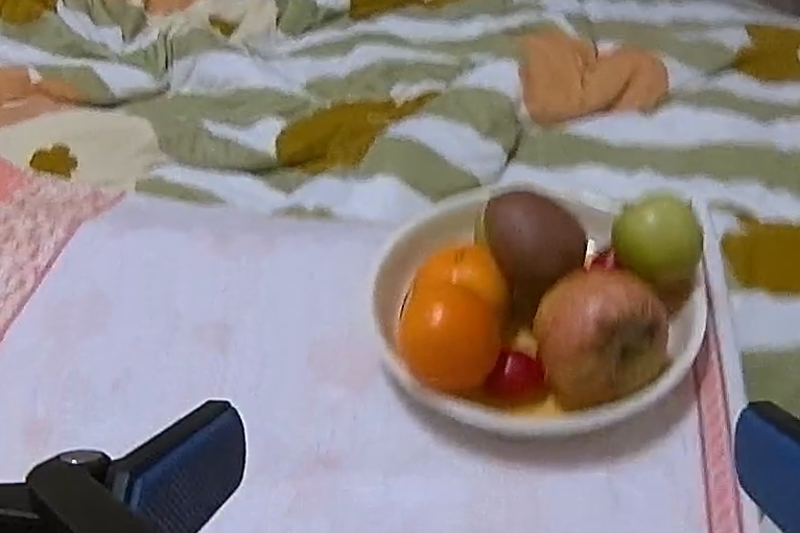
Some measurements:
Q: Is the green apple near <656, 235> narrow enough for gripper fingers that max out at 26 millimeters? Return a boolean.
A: False
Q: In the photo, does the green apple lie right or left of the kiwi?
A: right
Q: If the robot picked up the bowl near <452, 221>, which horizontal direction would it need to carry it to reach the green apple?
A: right
